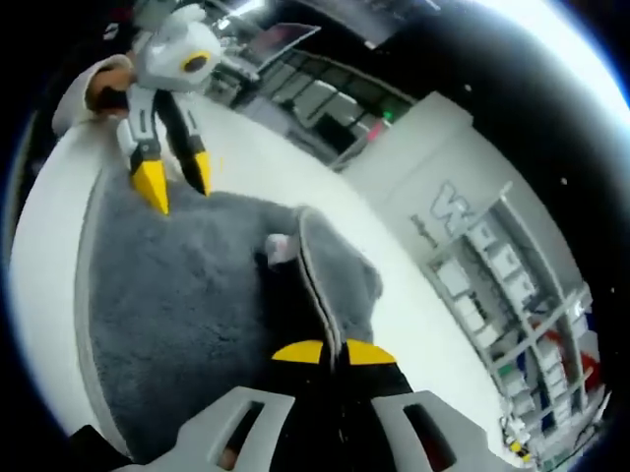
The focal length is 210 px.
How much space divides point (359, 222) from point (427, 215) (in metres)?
2.155

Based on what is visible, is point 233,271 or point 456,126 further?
point 456,126

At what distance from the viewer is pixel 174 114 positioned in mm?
140

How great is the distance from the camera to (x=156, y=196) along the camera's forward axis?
12.0 centimetres

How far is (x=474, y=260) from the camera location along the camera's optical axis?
212.3 centimetres

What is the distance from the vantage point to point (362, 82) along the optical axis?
322.1cm

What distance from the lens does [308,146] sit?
7.582 feet

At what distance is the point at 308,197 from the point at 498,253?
1.999 m

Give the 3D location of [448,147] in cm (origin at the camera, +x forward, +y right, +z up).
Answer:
(222.5, 159.0, 129.7)

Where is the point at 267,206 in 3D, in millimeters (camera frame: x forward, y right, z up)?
(260, -78, 50)

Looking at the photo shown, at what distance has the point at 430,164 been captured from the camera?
7.723ft

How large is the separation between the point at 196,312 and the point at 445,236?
2714 millimetres

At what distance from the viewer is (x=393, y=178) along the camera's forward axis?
8.150ft

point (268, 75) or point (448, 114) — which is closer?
point (448, 114)

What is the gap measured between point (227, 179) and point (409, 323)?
396 mm

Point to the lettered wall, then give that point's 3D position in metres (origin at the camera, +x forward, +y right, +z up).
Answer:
[443, 216], at (2.338, 1.447, 0.352)

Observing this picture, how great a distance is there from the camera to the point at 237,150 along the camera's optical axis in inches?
13.01

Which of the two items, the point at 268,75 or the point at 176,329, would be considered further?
the point at 268,75
